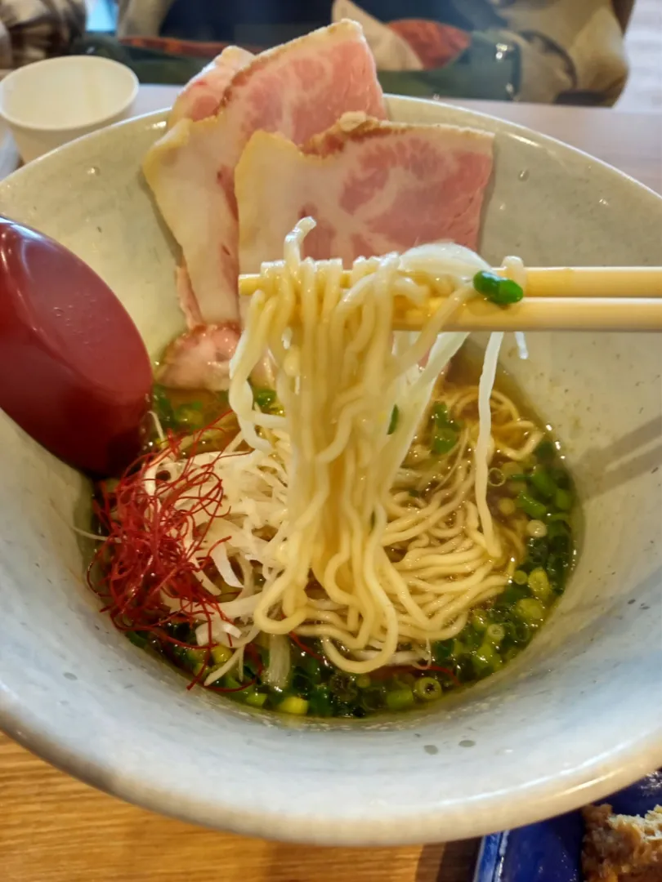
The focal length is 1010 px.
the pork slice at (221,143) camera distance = 32.6 centimetres
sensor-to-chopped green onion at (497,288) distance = 23.6 centimetres
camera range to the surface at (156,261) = 34.7 centimetres
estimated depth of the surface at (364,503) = 27.6 centimetres
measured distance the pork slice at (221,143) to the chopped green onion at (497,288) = 13.1 centimetres
